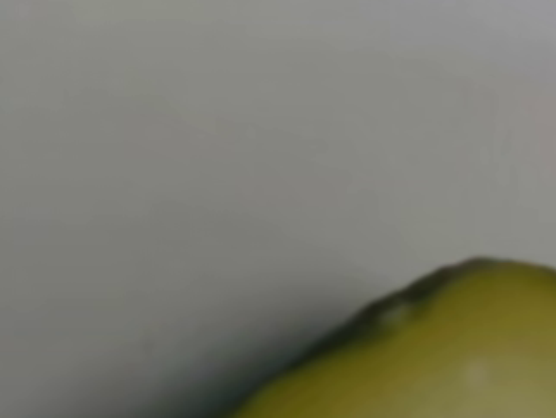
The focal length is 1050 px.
Along the viewing direction, how far away is the surface at (x=0, y=320), in centimeters? Tell me briefly. Answer: Looks like 11.9 centimetres.
What's the camera's distance to the surface at (x=19, y=83), in centimeters? Tell me briefly. Answer: Roughly 11.1 centimetres.
Tell me the distance between the camera and the surface at (x=99, y=59). I need it in centimeters. Tell me briefly. Answer: Its depth is about 11.1 centimetres.
how far away is the surface at (x=423, y=410) from the camera in this shot
I need it in centimeters. Tell me briefly. Answer: Roughly 8.6 centimetres.
Which has the lower depth value, the surface at (x=551, y=69) or the surface at (x=354, y=356)? Tell me briefly. Answer: Going with the surface at (x=354, y=356).
what is distance of the surface at (x=120, y=251) to the camera
I need it in centimeters. Tell me briefly. Answer: I'd say 11.8 centimetres.
